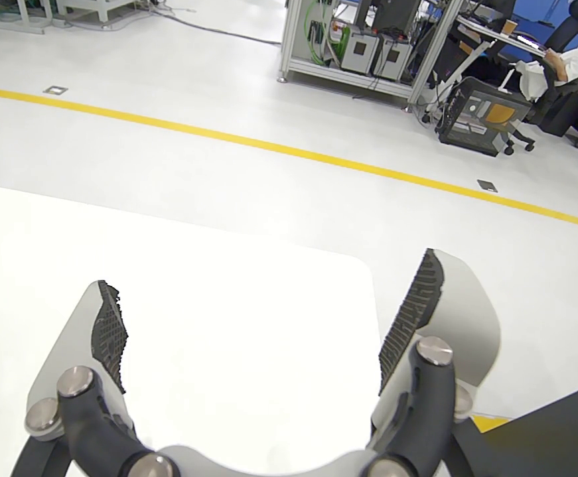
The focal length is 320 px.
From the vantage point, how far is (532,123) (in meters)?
3.37

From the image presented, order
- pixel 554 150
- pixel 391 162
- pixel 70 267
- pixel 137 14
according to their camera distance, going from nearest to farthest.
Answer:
pixel 70 267
pixel 391 162
pixel 554 150
pixel 137 14

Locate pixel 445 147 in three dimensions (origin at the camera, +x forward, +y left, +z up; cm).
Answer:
(245.6, -115.7, 67.5)

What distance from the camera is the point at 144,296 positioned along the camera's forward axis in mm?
344

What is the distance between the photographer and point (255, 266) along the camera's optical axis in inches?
16.06

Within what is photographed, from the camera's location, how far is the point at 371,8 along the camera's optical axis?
2.94 metres

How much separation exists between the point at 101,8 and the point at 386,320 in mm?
3691

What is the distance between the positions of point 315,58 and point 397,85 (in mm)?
698

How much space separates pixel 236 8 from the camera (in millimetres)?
4525

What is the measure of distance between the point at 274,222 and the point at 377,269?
51.2 cm

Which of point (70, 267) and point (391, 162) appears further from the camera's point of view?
point (391, 162)

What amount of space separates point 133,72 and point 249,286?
8.821 ft

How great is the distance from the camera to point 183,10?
12.982ft

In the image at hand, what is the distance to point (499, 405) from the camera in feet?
3.46

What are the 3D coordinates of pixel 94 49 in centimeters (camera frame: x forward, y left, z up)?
(266.3, 163.9, 158.5)

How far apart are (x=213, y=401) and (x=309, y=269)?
204mm

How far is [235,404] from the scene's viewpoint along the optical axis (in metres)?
0.28

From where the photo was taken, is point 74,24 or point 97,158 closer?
point 97,158

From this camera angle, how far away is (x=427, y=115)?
269.0cm

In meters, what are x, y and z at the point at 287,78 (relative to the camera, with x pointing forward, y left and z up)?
(2.872, 0.034, 1.382)

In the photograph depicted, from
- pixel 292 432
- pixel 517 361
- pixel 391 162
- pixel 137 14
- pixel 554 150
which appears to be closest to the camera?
pixel 292 432

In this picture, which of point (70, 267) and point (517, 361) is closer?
point (70, 267)

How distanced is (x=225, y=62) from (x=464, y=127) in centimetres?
207.9
